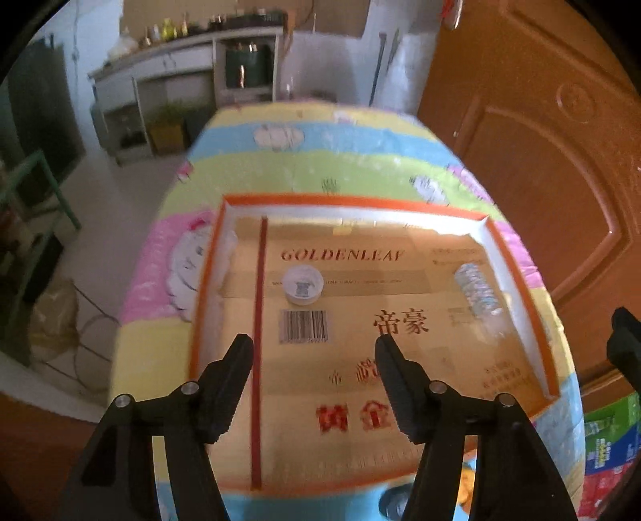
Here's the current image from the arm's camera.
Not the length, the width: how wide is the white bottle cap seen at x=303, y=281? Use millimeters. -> 31 mm
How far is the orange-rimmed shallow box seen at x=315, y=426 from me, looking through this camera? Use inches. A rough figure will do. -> 5 in
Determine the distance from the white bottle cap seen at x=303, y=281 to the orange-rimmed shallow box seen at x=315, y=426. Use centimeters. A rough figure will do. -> 11 cm
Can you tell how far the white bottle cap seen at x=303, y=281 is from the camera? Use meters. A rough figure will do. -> 0.19 m
